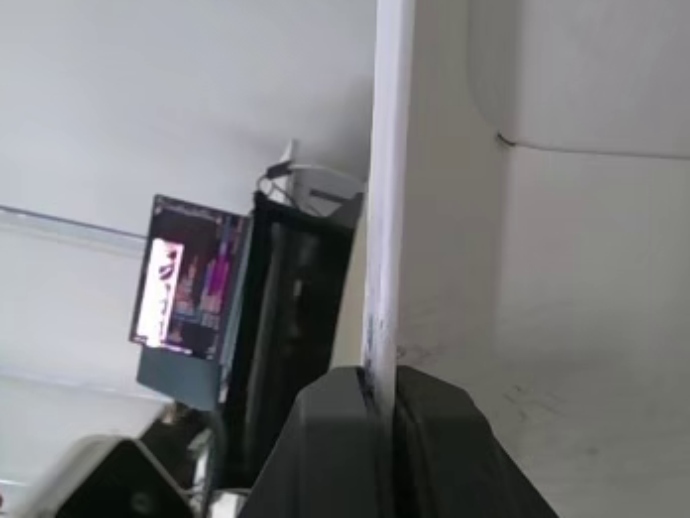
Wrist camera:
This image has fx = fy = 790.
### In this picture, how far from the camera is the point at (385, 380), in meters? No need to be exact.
0.08 meters

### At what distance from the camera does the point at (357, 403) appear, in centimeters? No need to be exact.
8 centimeters

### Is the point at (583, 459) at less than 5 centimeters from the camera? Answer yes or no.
no

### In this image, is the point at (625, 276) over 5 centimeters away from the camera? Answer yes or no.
yes

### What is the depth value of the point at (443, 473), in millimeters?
71 millimeters

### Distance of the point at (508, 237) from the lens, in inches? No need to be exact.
5 inches

